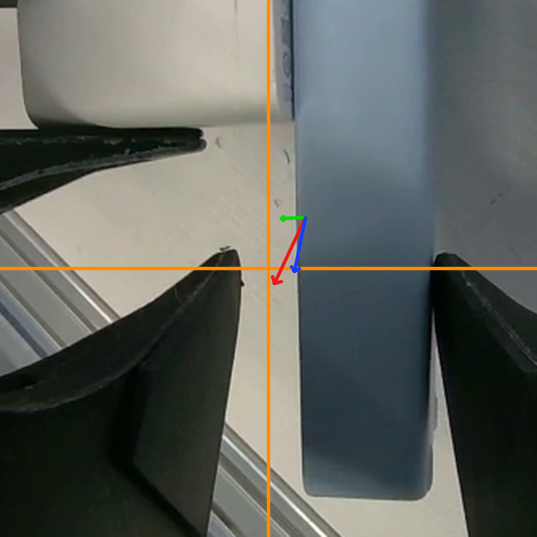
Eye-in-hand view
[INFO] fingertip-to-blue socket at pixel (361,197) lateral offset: 0.6 cm to the right
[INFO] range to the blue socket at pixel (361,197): 12.5 cm
